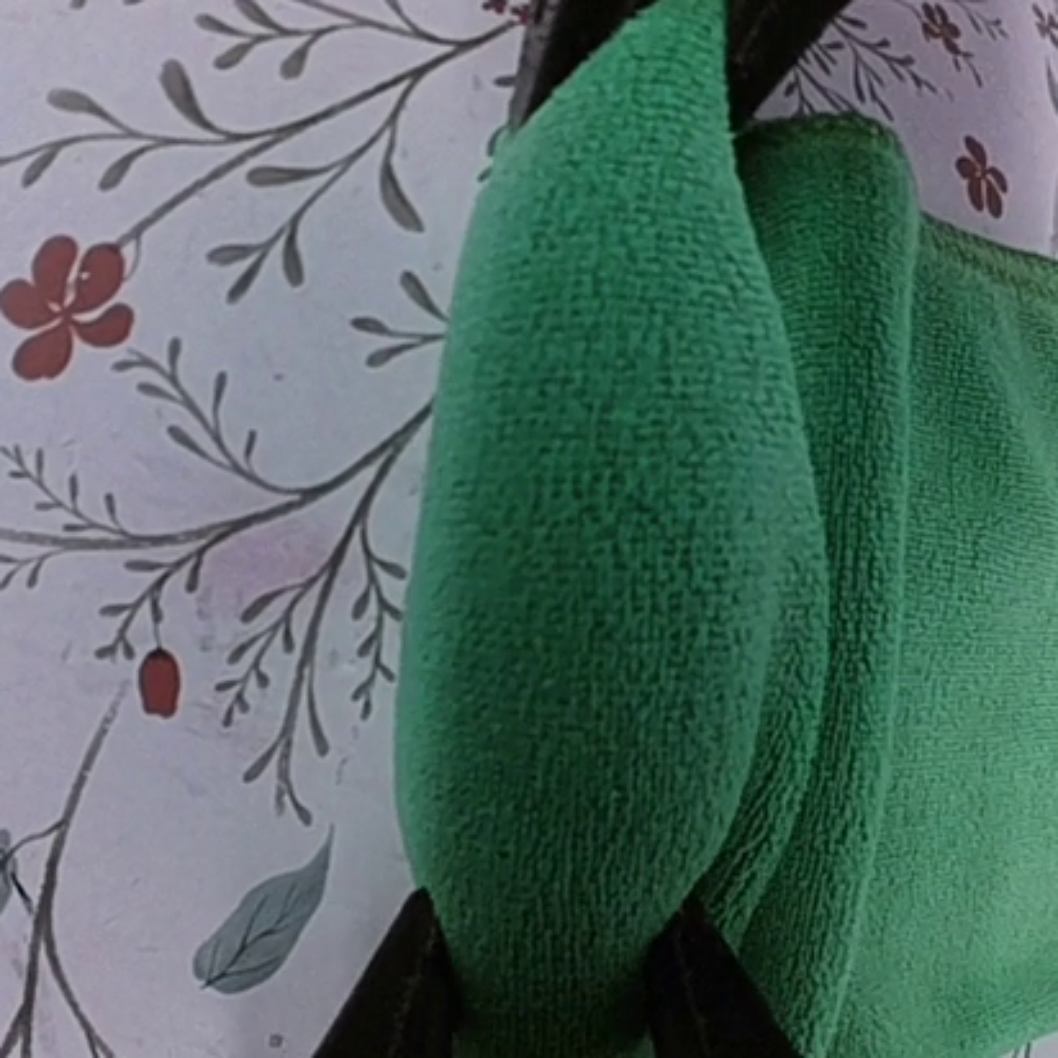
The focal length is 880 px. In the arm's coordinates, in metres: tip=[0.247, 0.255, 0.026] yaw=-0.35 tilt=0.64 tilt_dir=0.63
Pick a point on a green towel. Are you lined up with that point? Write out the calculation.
Green towel: pixel (743, 599)
Spot straight below the gripper: (549, 919)
Offset right in the image ≈ 0.010 m
Offset up in the image ≈ 0.039 m
Image right, in the arm's axes = (cos(yaw), sin(yaw)) = (cos(-0.35), sin(-0.35)) = (0.939, -0.343)
Image up, in the arm's axes = (-sin(yaw), cos(yaw)) = (0.343, 0.939)
Move = offset right × image right + offset up × image up = 0.010 × (0.939, -0.343) + 0.039 × (0.343, 0.939) = (0.023, 0.033) m
Target = tip + move = (0.247, 0.255) + (0.023, 0.033) = (0.270, 0.288) m
Distance to move = √(0.023² + 0.033²) = 0.040 m
Lined up (within 0.02 m)? 0.040 ≥ 0.02, so no
